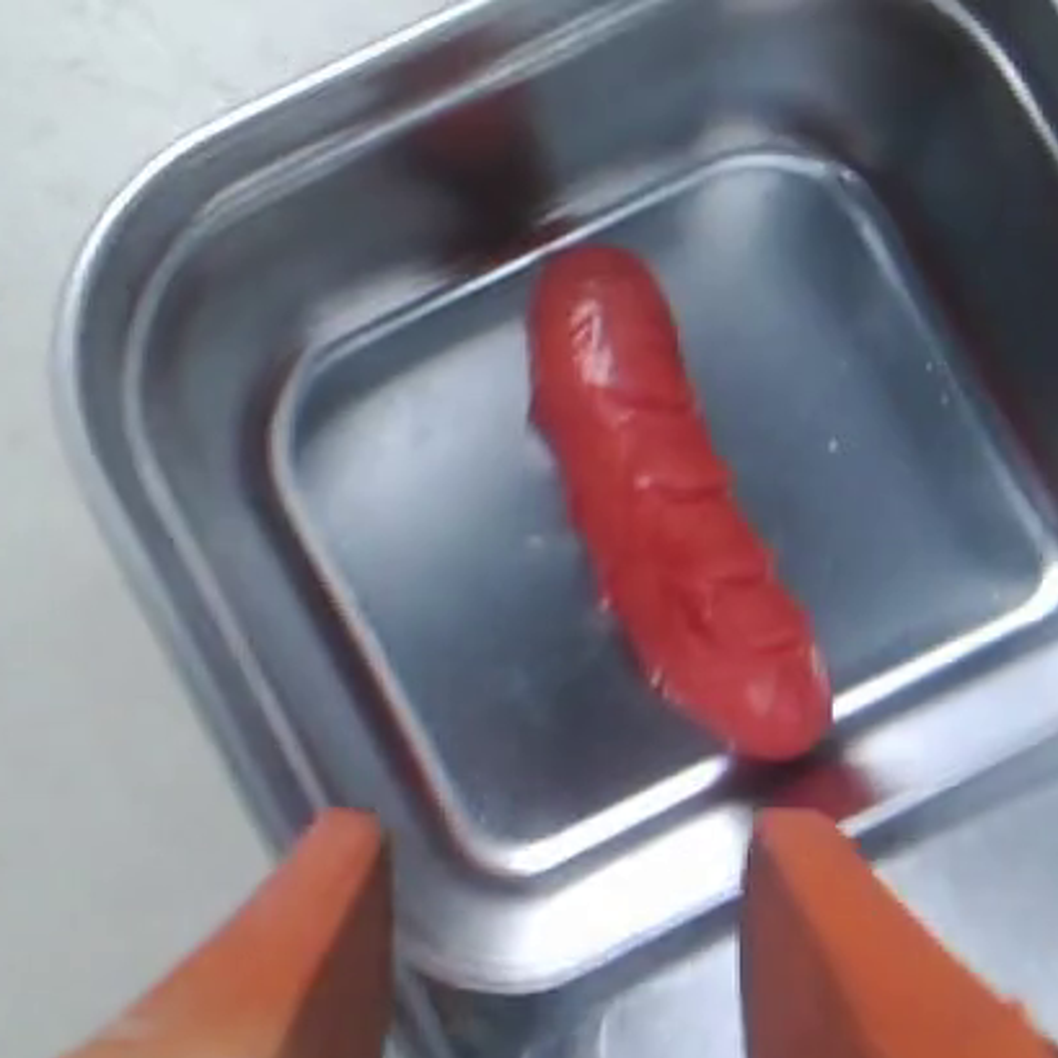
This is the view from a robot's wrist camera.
Input: I need the width of the sausage. I need it in m.
Output: roughly 0.026 metres
Input: How long is the sausage, measured along its longest visible side? I need it in m.
Output: roughly 0.091 metres
Input: Distance of the sausage from the lens? I need it in m.
Output: roughly 0.206 metres
